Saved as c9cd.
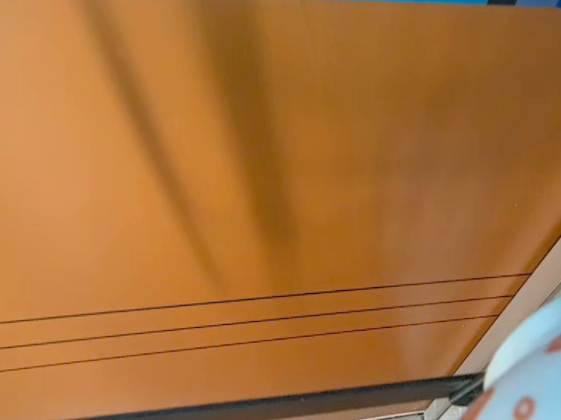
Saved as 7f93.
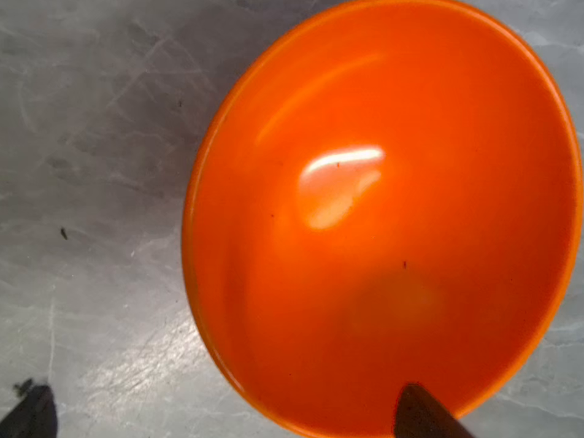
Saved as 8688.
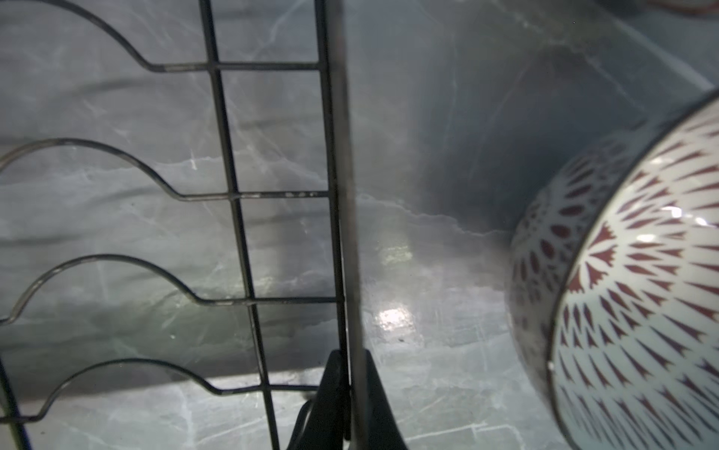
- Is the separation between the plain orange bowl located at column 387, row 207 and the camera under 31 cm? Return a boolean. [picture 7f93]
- true
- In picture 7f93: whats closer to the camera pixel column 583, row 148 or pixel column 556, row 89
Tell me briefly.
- I'd say pixel column 556, row 89.
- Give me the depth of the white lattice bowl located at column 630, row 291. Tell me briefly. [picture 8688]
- The camera is 11.5 cm from the white lattice bowl located at column 630, row 291.
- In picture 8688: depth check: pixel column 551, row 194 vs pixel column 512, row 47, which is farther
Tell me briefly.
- Pixel column 512, row 47.
